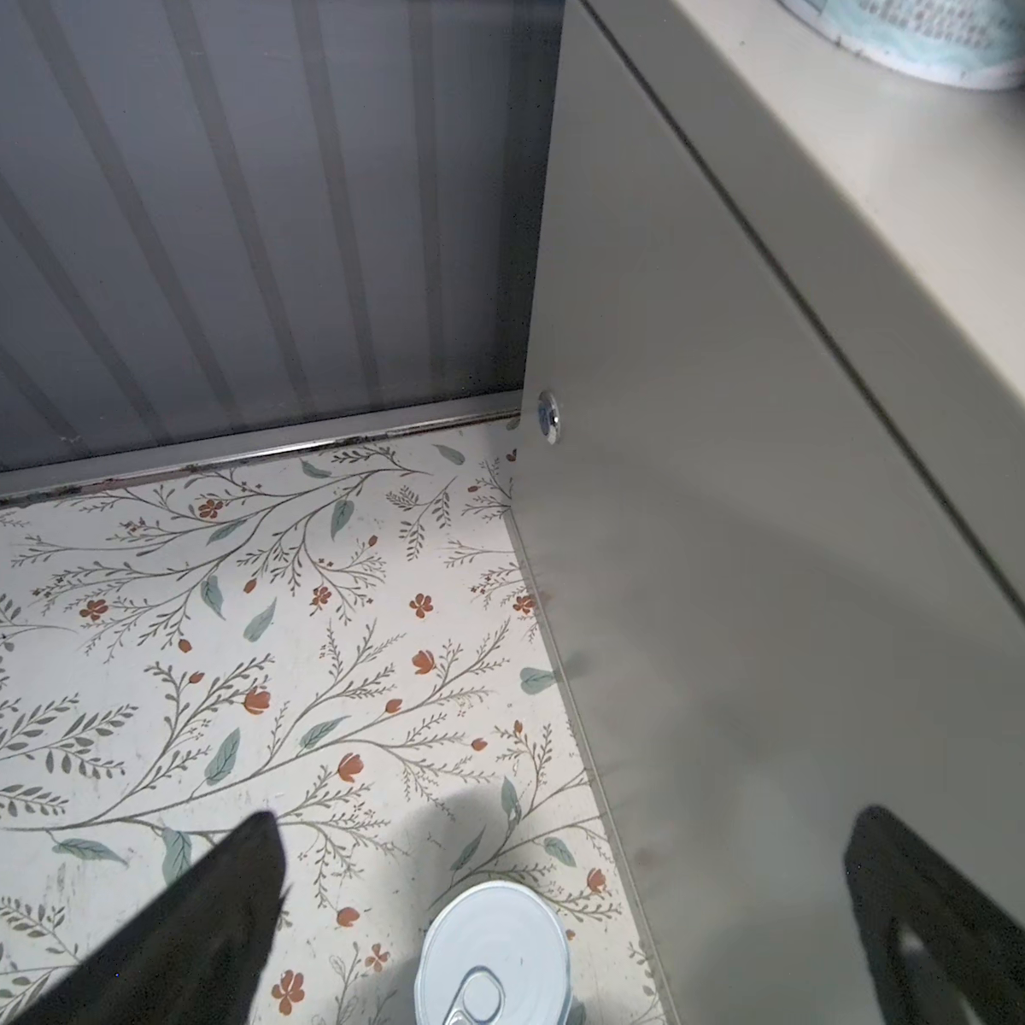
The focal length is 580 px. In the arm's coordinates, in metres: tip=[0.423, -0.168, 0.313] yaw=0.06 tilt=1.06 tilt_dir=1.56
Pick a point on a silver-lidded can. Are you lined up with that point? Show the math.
Silver-lidded can: pixel (494, 949)
Going straight down, the gripper lands at: (501, 901)
Offset right in the image ≈ -0.002 m
Offset up in the image ≈ -0.018 m
Image right, in the arm's axes = (cos(yaw), sin(yaw)) = (cos(0.06), sin(0.06)) = (0.998, 0.060)
Image up, in the arm's axes = (-sin(yaw), cos(yaw)) = (-0.060, 0.998)
Move = offset right × image right + offset up × image up = -0.002 × (0.998, 0.060) + (-0.018) × (-0.060, 0.998) = (-0.001, -0.018) m
Goal = tip + move = (0.423, -0.168) + (-0.001, -0.018) = (0.422, -0.186) m
Length of the move = √((-0.001)² + (-0.018)²) = 0.018 m
Lined up (within 0.02 m)? 0.018 < 0.02, so yes
